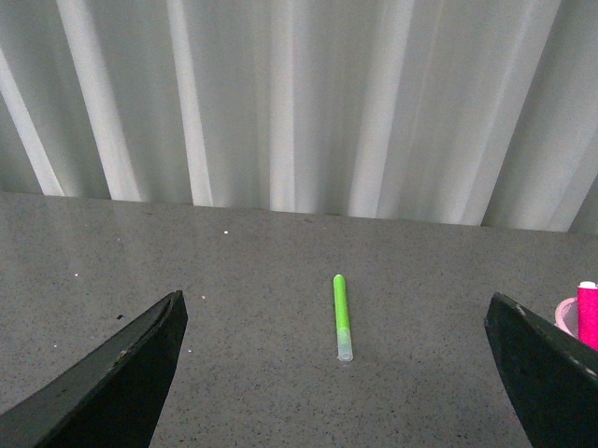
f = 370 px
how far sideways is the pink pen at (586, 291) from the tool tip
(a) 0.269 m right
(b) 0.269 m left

a

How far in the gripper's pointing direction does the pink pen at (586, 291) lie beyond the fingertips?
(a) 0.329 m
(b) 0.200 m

b

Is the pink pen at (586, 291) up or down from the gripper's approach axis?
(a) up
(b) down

b

